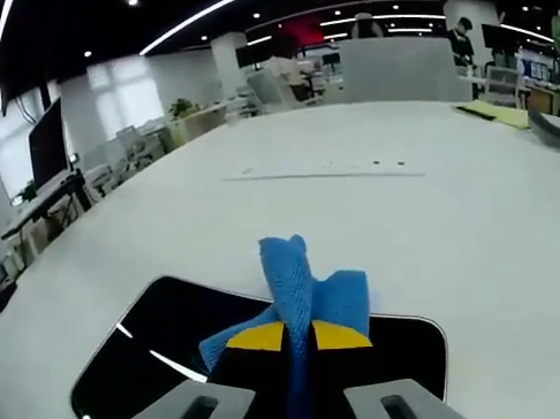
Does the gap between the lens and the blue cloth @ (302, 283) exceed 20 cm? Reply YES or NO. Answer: NO
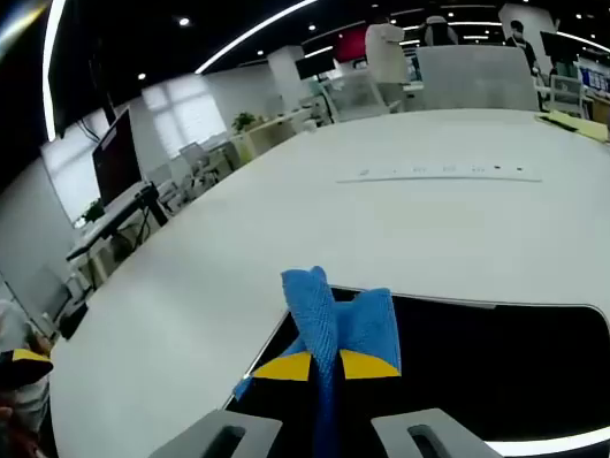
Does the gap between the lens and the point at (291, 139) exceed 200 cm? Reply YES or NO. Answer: NO
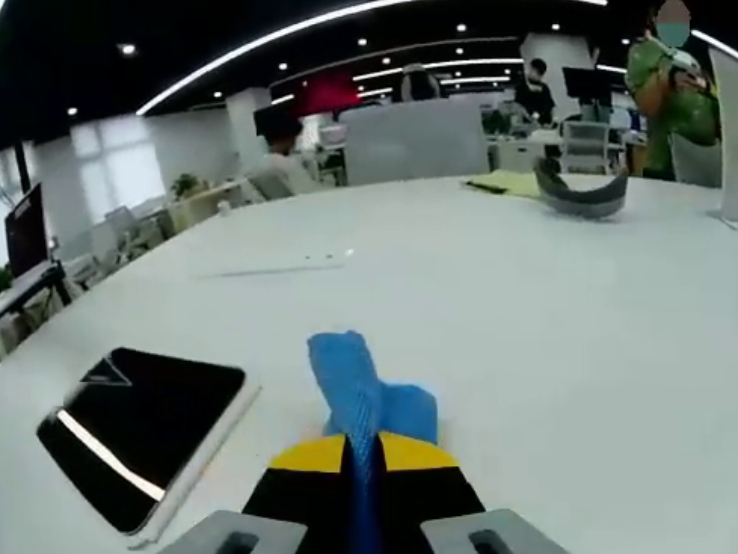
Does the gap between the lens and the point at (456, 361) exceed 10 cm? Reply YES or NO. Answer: YES
